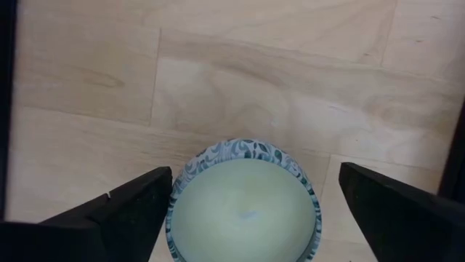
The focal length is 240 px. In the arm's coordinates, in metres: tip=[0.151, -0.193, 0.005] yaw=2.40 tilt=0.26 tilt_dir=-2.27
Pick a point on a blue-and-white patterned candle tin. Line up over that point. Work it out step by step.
Blue-and-white patterned candle tin: pixel (243, 208)
Going straight down, the gripper lands at: (256, 172)
Offset right in the picture ≈ -0.006 m
Offset up in the picture ≈ -0.012 m
Picture right, in the arm's axes = (cos(yaw), sin(yaw)) = (cos(2.40), sin(2.40)) = (-0.737, 0.675)
Picture up, in the arm's axes = (-sin(yaw), cos(yaw)) = (-0.675, -0.737)
Move = offset right × picture right + offset up × picture up = -0.006 × (-0.737, 0.675) + (-0.012) × (-0.675, -0.737) = (0.013, 0.005) m
Target = tip + move = (0.151, -0.193) + (0.013, 0.005) = (0.164, -0.188) m
Length of the move = √(0.013² + 0.005²) = 0.014 m
Already lined up (within 0.02 m)? 0.014 < 0.02, so yes
